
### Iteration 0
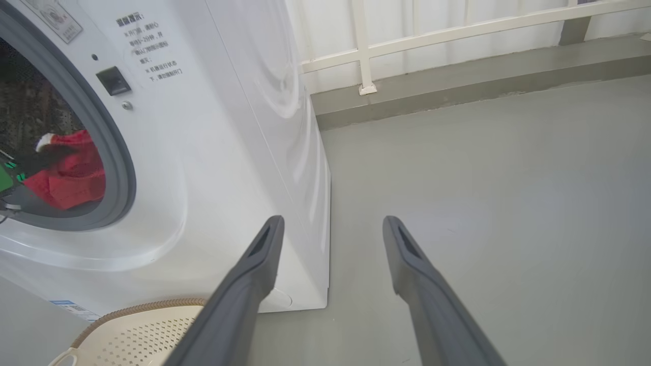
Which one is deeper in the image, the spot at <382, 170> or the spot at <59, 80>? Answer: The spot at <382, 170>
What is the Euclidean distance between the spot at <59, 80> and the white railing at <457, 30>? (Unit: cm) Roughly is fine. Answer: 101 cm

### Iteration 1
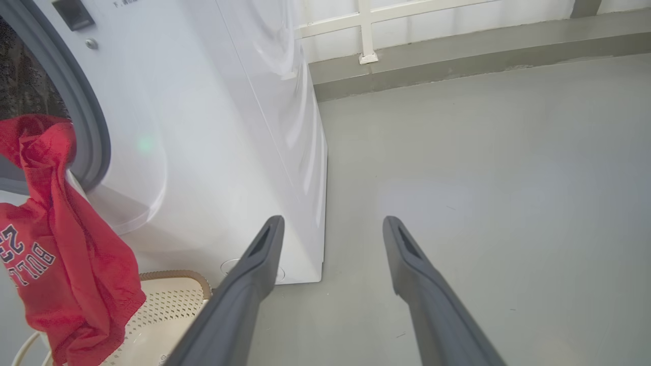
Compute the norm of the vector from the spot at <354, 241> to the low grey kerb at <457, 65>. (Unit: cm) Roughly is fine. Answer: 69 cm
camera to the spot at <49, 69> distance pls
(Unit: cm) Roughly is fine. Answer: 20 cm
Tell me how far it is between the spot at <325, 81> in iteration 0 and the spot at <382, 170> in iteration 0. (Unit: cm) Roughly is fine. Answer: 46 cm
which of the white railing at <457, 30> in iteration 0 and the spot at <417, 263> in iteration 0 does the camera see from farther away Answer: The white railing at <457, 30> in iteration 0

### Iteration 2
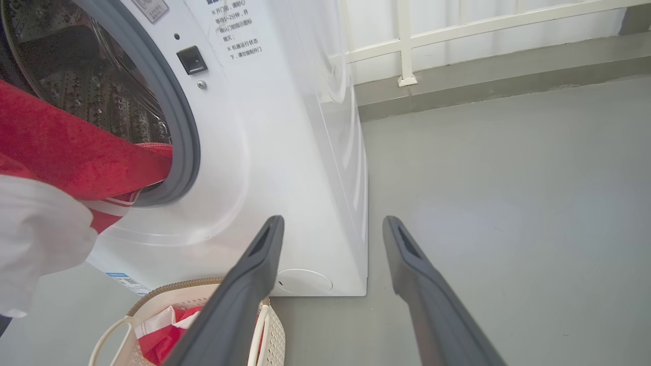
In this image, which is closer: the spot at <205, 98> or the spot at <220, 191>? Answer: The spot at <205, 98>
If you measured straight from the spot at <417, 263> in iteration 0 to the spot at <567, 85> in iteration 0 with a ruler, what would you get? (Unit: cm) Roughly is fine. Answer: 110 cm
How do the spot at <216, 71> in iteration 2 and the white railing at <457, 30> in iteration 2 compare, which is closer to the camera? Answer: The spot at <216, 71> in iteration 2
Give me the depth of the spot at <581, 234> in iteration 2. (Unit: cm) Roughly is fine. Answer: 42 cm
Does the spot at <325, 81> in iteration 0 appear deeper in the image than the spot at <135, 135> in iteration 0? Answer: Yep
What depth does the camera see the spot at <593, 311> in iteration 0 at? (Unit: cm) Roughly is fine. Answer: 34 cm
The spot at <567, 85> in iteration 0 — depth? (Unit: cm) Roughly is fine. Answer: 79 cm
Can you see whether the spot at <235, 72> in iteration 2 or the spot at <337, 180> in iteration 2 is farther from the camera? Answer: The spot at <337, 180> in iteration 2
